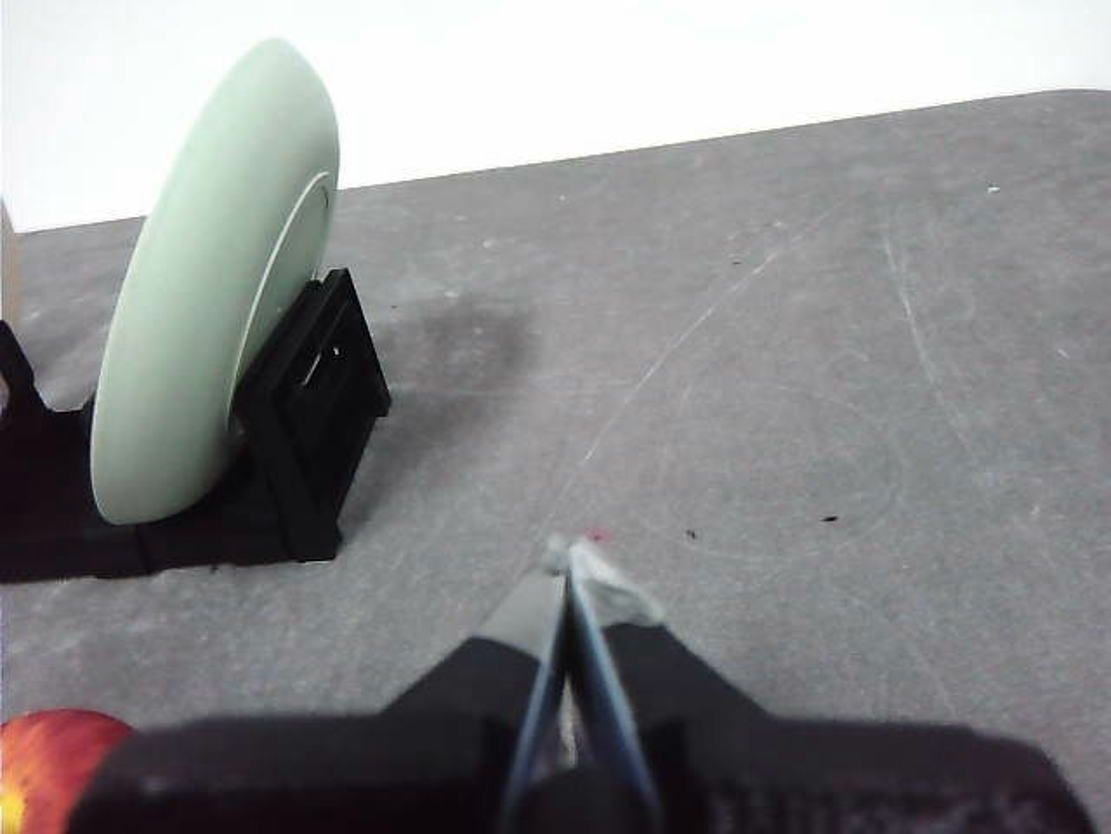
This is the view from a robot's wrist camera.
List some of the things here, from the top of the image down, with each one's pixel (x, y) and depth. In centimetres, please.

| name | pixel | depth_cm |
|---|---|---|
| light green plate | [238, 225] | 22.7 |
| red apple | [47, 758] | 18.0 |

